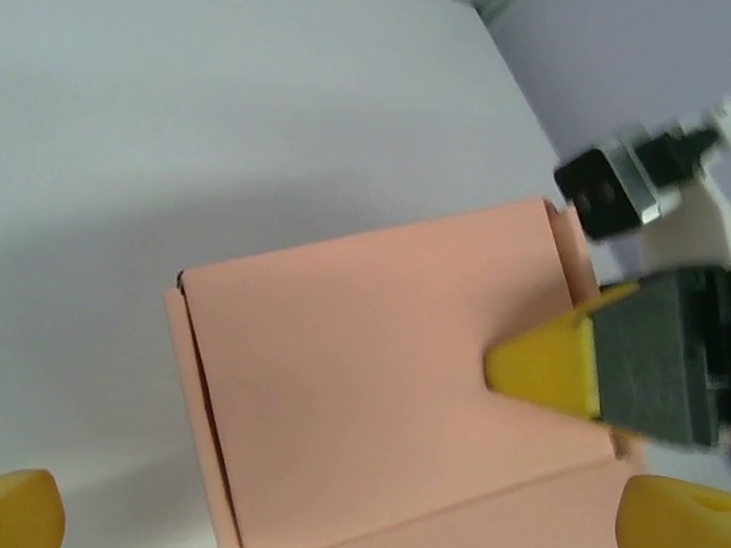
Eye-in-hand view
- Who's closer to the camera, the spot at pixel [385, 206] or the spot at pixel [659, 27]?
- The closer one is the spot at pixel [385, 206].
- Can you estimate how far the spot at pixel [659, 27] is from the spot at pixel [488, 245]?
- Estimated: 24.9 in.
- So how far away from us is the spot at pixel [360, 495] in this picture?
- Around 6.5 in.
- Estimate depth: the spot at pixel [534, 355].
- Maybe 7.1 in.
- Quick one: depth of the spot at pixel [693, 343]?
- 7.1 in, roughly.
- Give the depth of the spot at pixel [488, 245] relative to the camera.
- Somewhere near 7.7 in.
